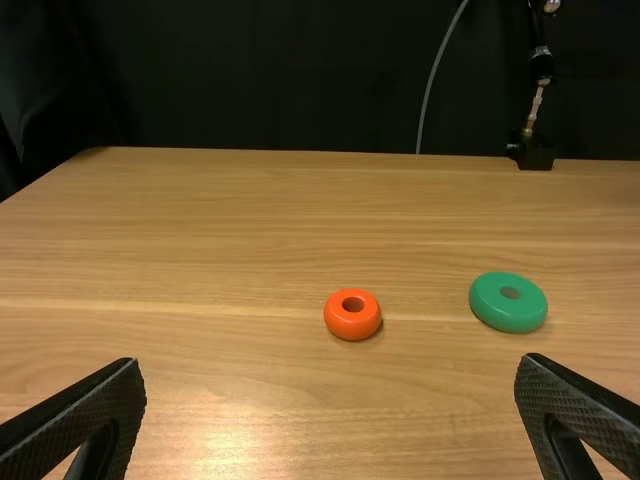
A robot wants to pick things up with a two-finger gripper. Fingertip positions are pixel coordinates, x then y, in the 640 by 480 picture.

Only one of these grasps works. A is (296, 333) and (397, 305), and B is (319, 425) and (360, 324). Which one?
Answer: A

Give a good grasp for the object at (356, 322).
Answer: [[310, 318], [393, 325]]

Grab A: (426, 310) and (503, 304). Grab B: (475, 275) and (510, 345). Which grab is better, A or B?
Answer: B

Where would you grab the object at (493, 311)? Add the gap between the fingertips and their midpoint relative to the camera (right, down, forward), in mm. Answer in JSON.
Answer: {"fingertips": [[456, 289], [558, 326]], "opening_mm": 79, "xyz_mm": [146, 56, 314]}

